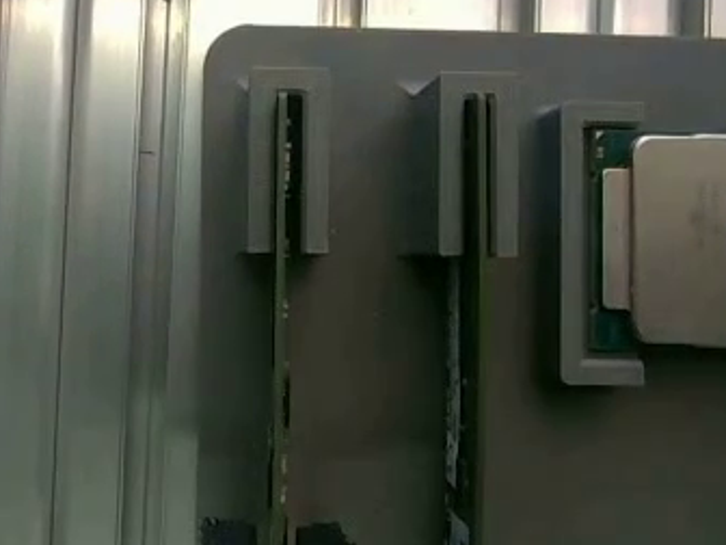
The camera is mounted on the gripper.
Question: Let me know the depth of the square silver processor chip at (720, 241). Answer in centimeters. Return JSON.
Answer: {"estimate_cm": 18.4}

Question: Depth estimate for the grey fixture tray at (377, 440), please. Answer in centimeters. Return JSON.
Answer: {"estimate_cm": 18.6}

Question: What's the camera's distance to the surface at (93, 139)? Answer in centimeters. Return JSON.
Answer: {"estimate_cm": 18.1}

